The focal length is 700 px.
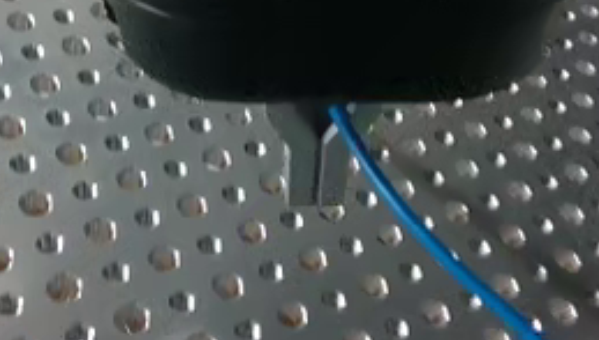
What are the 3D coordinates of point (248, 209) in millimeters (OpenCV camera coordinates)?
(-16, 12, 218)

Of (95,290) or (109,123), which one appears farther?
(109,123)

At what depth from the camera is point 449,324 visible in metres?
0.215

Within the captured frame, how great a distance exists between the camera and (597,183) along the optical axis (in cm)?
26.6

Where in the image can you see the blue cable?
[459, 271]

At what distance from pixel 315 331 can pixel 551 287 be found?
83mm

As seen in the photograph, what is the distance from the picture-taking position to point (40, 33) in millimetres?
233

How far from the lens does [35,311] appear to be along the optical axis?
0.598 feet

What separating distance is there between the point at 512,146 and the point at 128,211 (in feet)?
0.469

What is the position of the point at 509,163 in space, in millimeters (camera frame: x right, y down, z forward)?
(76, -3, 259)

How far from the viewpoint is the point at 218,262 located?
0.672 ft

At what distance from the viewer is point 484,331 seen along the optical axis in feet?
0.712

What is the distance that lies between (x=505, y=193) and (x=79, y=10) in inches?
6.40

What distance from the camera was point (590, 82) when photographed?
29.7 cm

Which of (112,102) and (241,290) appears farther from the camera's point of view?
(112,102)

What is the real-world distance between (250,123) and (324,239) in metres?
0.048

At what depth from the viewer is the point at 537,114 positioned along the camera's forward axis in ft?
0.913
